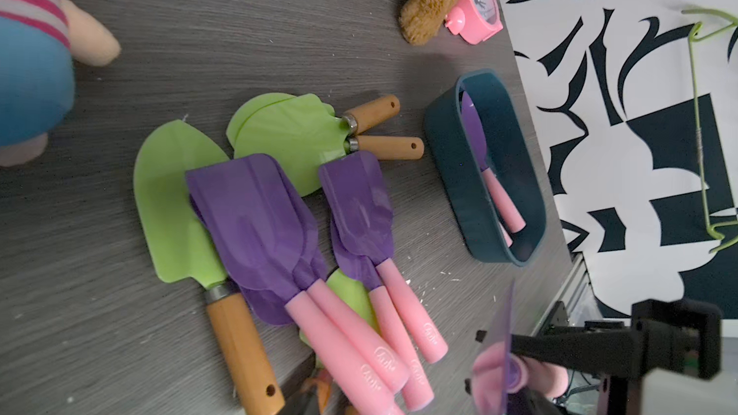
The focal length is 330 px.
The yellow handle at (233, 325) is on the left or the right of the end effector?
Left.
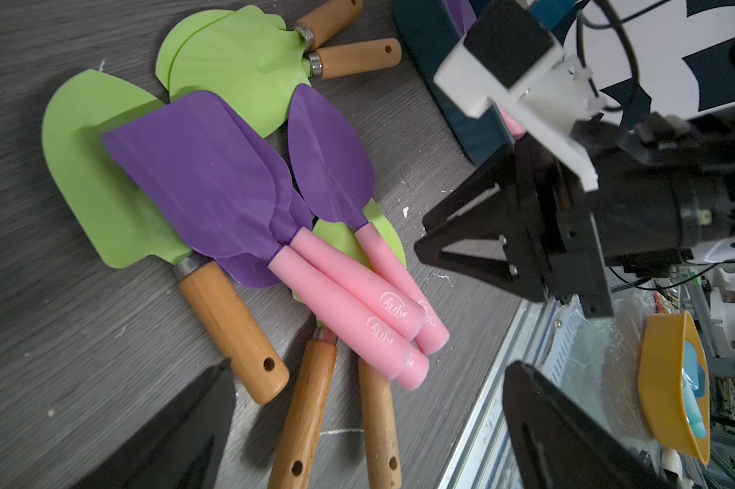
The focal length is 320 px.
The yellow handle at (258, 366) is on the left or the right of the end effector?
Left.
